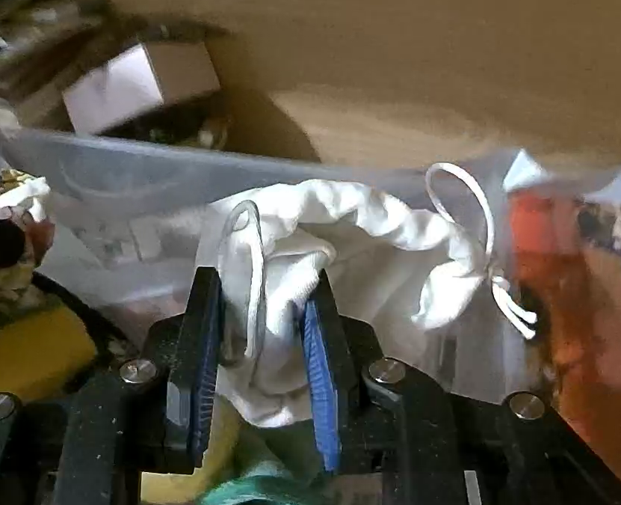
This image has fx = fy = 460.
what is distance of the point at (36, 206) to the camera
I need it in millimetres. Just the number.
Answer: 160
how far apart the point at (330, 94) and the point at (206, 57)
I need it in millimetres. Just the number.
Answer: 84
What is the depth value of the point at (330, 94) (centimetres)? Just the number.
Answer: 27.8
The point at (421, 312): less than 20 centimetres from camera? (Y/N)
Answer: Y
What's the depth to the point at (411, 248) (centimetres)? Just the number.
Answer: 13.0
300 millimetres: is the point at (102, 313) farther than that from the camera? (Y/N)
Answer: N
